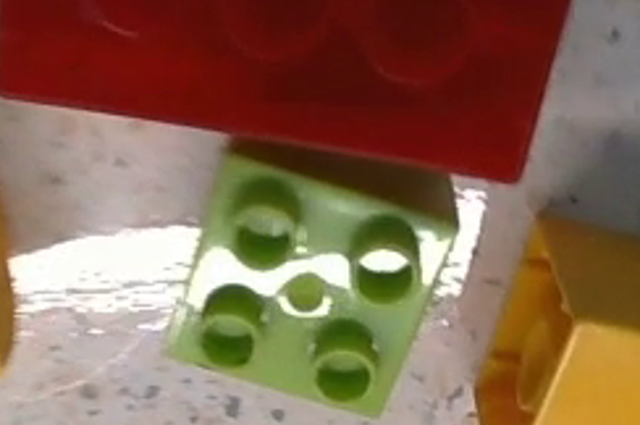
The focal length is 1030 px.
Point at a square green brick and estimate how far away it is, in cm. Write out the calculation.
Position in the image: (321, 255)
Opposite edges: (203, 234), (427, 302)
Size in pixels = sqrt((427 - 203)^2 + (302 - 234)^2) = 234 px
Actual size: about 3.0 cm
Depth = focal length * actual size / size in pixels = 1030 * 3.0 / 234 = 13.2 cm
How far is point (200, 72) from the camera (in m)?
0.119
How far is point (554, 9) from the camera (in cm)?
11.1
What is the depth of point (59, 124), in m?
0.147
